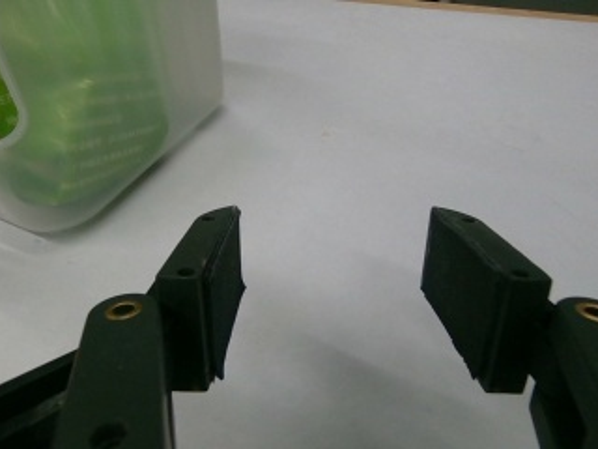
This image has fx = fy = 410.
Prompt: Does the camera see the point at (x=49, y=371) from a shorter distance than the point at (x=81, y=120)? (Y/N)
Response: Y

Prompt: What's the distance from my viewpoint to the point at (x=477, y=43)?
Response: 28.4 cm

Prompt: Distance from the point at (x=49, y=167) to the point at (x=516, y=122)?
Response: 21.7 cm

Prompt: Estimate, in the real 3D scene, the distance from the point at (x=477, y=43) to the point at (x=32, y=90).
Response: 27.6 cm

